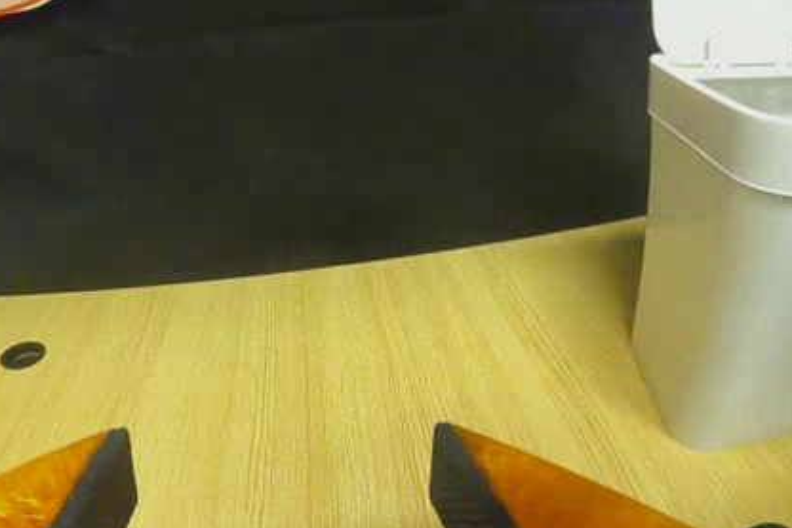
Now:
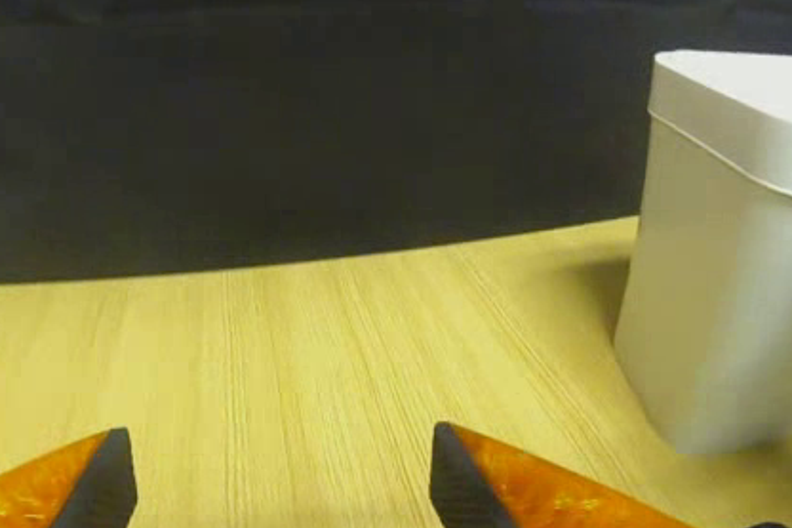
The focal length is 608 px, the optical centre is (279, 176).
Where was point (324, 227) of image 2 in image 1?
[355, 232]
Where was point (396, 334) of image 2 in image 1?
[422, 332]
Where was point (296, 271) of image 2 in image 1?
[331, 274]
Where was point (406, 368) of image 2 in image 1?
[428, 366]
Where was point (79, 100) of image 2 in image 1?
[117, 122]
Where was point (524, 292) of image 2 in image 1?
[547, 289]
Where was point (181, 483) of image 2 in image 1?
[209, 480]
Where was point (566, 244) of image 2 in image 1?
[589, 242]
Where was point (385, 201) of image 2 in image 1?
[411, 205]
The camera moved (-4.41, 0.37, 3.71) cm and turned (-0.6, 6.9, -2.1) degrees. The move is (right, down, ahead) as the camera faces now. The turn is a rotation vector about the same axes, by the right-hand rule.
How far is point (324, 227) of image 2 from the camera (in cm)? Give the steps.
In image 1: (355, 232)
Lens distortion: too large to triangulate
Depth by eye ~ 60.1 cm
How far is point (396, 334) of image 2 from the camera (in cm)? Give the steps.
In image 1: (422, 332)
Lens distortion: too large to triangulate
Depth by eye ~ 53.0 cm
